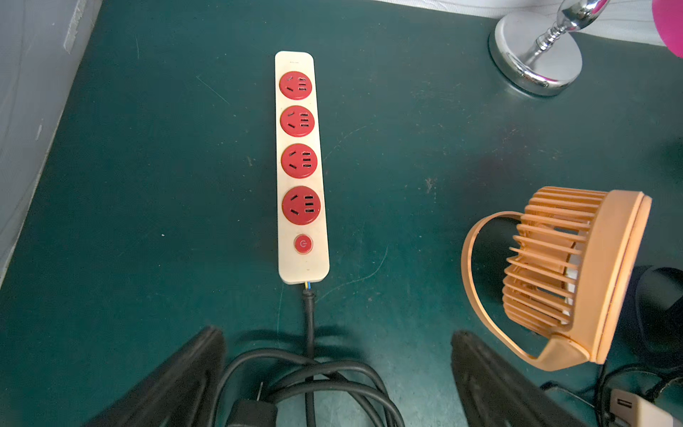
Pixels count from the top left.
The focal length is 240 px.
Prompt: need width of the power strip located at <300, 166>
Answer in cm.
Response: 4.4

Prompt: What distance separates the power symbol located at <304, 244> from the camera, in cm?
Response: 21.5

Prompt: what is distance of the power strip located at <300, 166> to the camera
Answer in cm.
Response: 23.4

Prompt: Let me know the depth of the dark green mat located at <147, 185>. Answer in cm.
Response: 23.7

